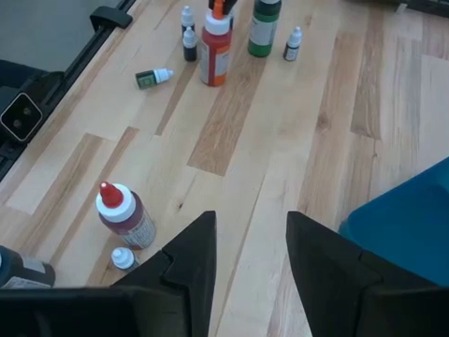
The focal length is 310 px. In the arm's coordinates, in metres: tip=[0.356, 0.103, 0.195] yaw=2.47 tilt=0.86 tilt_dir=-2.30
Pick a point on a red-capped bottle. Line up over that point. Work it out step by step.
Red-capped bottle: at (123, 213)
Where the gripper would land: (218, 292)
Gap right in the image ≈ -0.078 m
Gap up in the image ≈ 0.045 m
Image right, in the arm's axes = (cos(yaw), sin(yaw)) = (cos(2.47), sin(2.47)) = (-0.783, 0.622)
Image up, in the arm's axes = (-sin(yaw), cos(yaw)) = (-0.622, -0.783)
Move = gap right × image right + gap up × image up = -0.078 × (-0.783, 0.622) + 0.045 × (-0.622, -0.783) = (0.033, -0.084) m
Target = tip + move = (0.356, 0.103) + (0.033, -0.084) = (0.389, 0.019) m
Distance to move = √(0.033² + (-0.084)²) = 0.090 m
Already lined up (within 0.02 m)? 0.090 ≥ 0.02, so no
